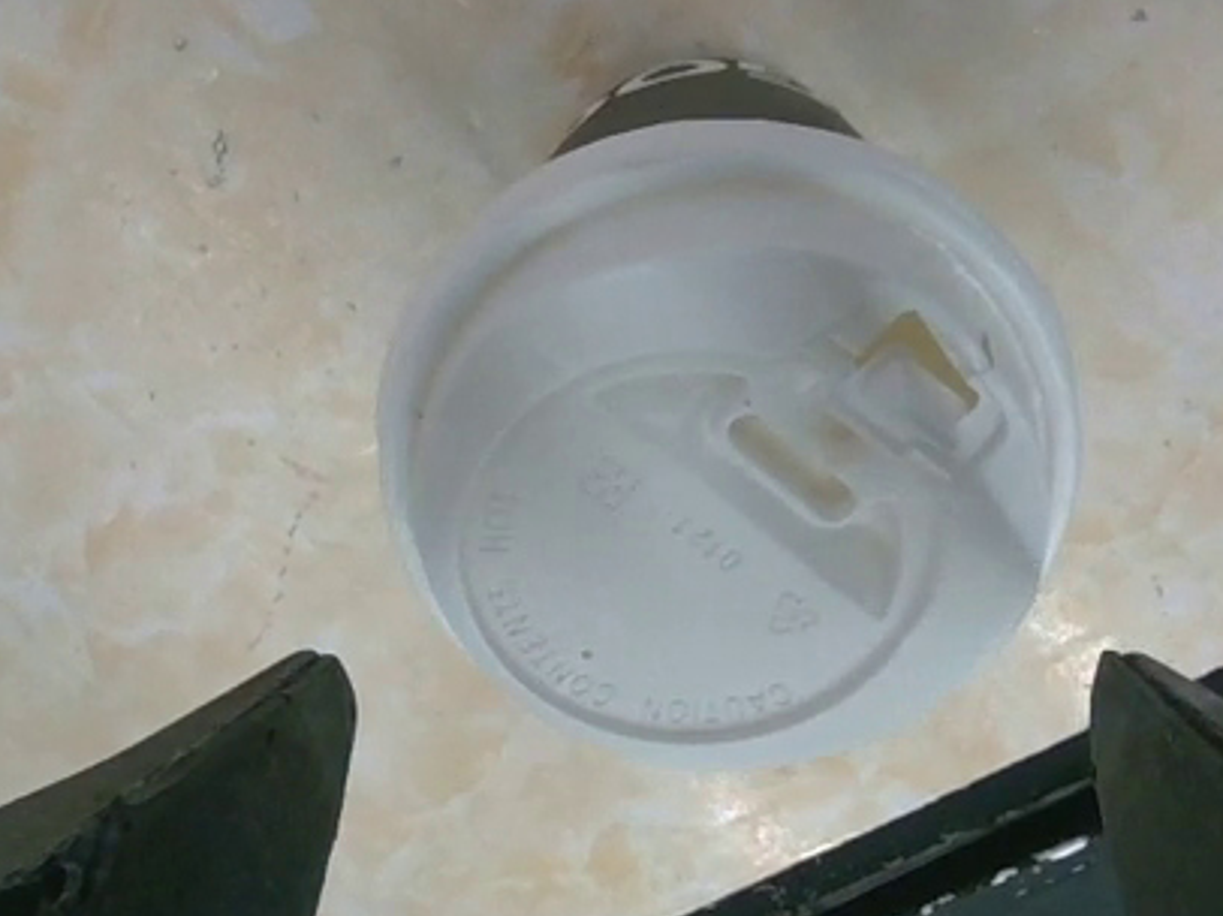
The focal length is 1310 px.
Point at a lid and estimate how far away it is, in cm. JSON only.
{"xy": [727, 417], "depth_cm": 15.2}
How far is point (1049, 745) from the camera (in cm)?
34.1
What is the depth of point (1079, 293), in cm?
27.1
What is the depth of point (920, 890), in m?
0.37
